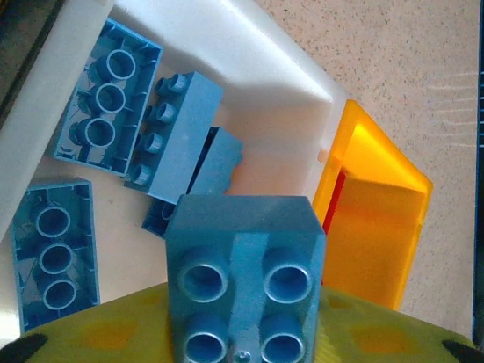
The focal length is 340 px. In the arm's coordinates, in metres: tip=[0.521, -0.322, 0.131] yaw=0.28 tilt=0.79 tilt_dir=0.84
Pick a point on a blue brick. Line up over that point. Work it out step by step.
Blue brick: pixel (245, 292)
Where the gripper would land: (241, 301)
Gap right in the image: about -0.012 m
Gap up in the image: about 0.012 m
Image right, in the arm's axes = (cos(yaw), sin(yaw)) = (cos(0.28), sin(0.28)) = (0.961, 0.276)
Image up, in the arm's axes = (-sin(yaw), cos(yaw)) = (-0.276, 0.961)
Move = gap right * image right + gap up * image up = -0.012 * (0.961, 0.276) + 0.012 * (-0.276, 0.961) = (-0.015, 0.008) m
New position = tip + move = (0.521, -0.322) + (-0.015, 0.008) = (0.506, -0.314) m
Length of the move = sqrt((-0.015)^2 + 0.008^2) = 0.017 m
Lined up before the move (within 0.02 m)? 0.017 < 0.02, so yes
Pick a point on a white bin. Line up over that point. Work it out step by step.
White bin: pixel (246, 45)
Where the gripper would land: (241, 301)
Gap right in the image: about 0.037 m
Gap up in the image: about 0.084 m
Image right, in the arm's axes = (cos(yaw), sin(yaw)) = (cos(0.28), sin(0.28)) = (0.961, 0.276)
Image up, in the arm's axes = (-sin(yaw), cos(yaw)) = (-0.276, 0.961)
Move = gap right * image right + gap up * image up = 0.037 * (0.961, 0.276) + 0.084 * (-0.276, 0.961) = (0.012, 0.091) m
New position = tip + move = (0.521, -0.322) + (0.012, 0.091) = (0.533, -0.231) m
Length of the move = sqrt(0.012^2 + 0.091^2) = 0.092 m
Lined up before the move (within 0.02 m)? 0.092 >= 0.02, so no
